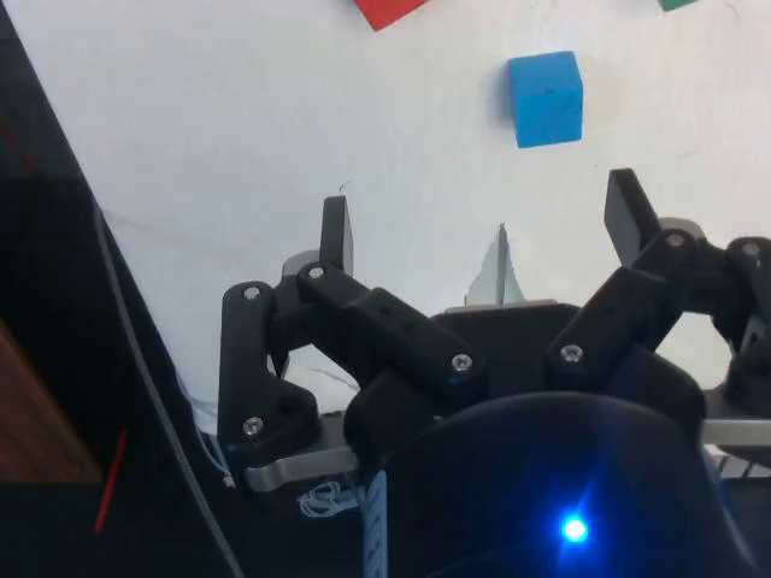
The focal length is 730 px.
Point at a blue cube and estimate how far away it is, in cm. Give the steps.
Position in the image: (545, 99)
Edge pixels: (541, 55), (554, 142)
Apparent size = √((554 − 541)² + (142 − 55)²) = 88 px
Physical size ≈ 6.7 cm
Distance from the camera = focal length × physical size / apparent size = 730 × 6.7 / 88 = 55.6 cm
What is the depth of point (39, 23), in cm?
56.7
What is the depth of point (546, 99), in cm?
54.2
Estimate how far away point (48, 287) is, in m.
1.373
